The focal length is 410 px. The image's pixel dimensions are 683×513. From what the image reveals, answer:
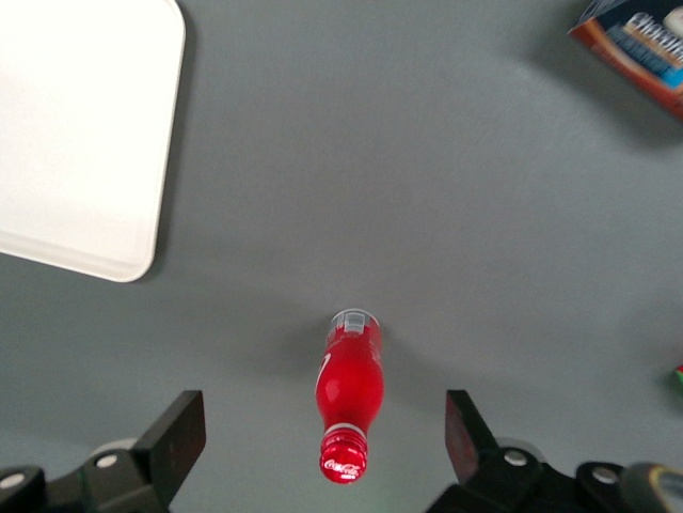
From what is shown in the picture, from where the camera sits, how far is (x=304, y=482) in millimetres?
464

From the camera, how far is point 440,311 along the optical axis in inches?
16.11

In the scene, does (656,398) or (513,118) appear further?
(656,398)

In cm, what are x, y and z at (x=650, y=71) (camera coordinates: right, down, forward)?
(24.3, -14.9, 32.6)

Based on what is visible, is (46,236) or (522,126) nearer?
(522,126)

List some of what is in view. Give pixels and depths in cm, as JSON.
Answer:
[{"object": "bottle", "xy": [349, 399], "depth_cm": 28.0}]

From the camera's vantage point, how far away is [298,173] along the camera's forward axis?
14.98 inches

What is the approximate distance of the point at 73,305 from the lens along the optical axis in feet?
1.372

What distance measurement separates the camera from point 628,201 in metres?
0.378

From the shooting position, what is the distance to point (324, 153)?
1.232 feet

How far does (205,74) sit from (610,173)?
1.236 feet

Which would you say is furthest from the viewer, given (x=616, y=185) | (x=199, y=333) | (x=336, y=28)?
(x=199, y=333)

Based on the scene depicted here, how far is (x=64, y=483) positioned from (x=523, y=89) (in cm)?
39.7

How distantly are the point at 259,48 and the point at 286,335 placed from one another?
26.9cm

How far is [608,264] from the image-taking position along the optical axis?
15.48 inches

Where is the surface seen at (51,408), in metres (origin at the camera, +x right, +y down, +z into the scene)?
(-0.325, 0.167, 0.449)

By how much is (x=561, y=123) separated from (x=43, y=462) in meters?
0.653

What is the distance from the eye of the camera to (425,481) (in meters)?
0.459
